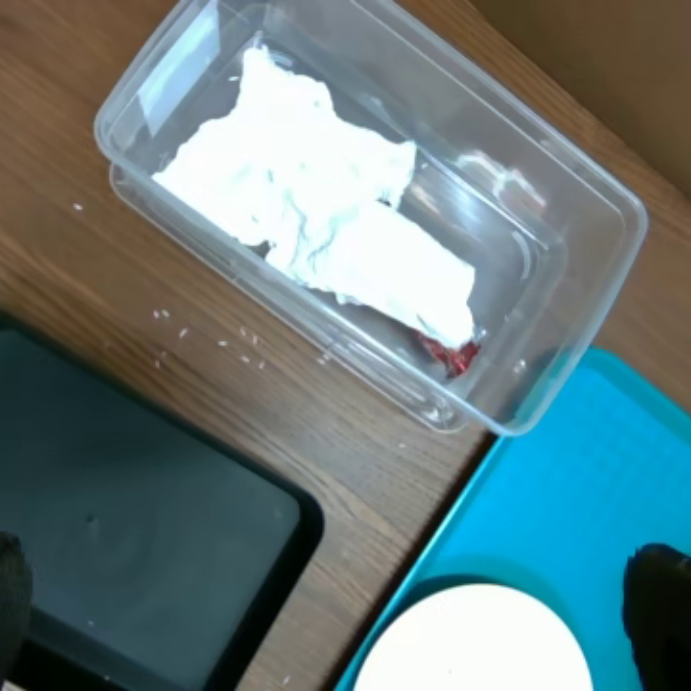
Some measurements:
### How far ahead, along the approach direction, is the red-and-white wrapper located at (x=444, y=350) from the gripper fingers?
33.4 centimeters

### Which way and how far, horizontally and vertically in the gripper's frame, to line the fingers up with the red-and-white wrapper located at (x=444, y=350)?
8.1 centimeters right; 12.8 centimeters down

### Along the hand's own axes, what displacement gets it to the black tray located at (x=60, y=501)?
18.2 centimeters left; 20.4 centimeters down; 25.8 centimeters forward

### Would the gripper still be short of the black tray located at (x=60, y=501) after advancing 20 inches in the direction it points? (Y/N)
N

